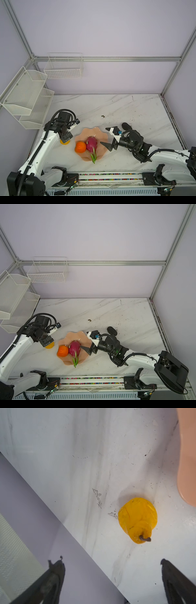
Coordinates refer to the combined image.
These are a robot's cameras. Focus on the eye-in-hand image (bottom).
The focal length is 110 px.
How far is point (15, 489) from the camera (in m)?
0.382
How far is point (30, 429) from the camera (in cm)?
28.6
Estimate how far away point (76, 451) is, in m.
0.245
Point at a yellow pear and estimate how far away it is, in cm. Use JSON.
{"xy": [138, 520], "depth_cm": 15.7}
